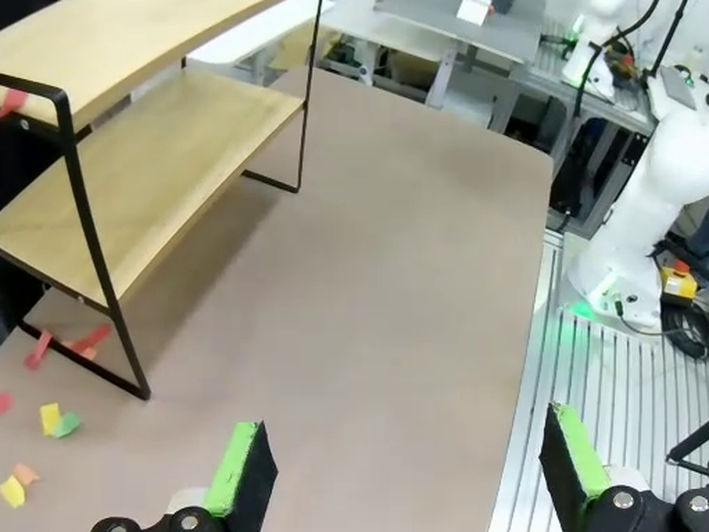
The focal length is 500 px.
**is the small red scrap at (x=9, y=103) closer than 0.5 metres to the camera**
yes

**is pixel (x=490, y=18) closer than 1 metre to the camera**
no

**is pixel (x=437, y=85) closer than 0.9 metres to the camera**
no

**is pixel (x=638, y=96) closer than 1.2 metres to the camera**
no

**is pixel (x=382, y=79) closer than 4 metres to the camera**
yes

